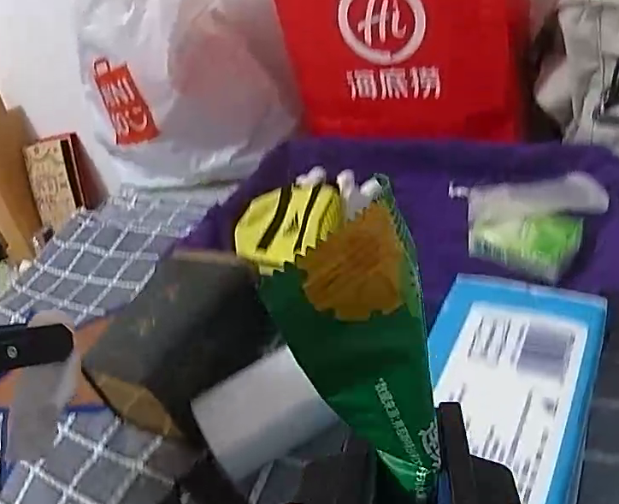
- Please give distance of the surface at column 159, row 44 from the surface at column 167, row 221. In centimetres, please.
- 18.8 centimetres
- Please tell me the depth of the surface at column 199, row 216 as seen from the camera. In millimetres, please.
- 552 millimetres
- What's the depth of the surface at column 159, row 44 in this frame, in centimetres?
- 47.7 centimetres
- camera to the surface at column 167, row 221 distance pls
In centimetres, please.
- 56.0 centimetres
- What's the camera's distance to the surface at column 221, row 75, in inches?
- 20.7 inches
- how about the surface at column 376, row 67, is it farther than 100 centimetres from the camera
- No
